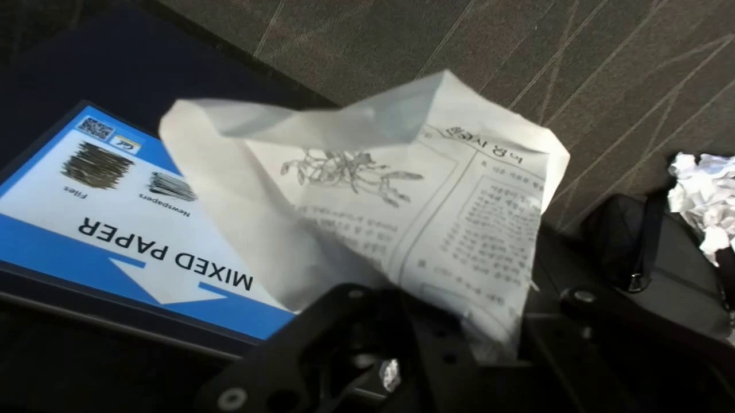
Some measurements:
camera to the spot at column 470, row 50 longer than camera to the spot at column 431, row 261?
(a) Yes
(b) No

(a) Yes

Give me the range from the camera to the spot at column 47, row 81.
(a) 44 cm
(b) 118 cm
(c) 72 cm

(a) 44 cm

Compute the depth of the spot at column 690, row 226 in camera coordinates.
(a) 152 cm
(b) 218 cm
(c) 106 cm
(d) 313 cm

(c) 106 cm

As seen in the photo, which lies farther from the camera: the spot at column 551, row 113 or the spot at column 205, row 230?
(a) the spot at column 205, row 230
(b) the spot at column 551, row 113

(b) the spot at column 551, row 113

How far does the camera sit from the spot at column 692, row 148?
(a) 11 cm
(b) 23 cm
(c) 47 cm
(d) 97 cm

(d) 97 cm

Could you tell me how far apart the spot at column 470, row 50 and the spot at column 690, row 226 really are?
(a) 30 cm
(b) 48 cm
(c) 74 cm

(c) 74 cm

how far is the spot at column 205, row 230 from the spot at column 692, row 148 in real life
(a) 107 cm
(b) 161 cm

(a) 107 cm

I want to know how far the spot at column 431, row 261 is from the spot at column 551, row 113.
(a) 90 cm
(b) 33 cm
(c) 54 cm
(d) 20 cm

(a) 90 cm

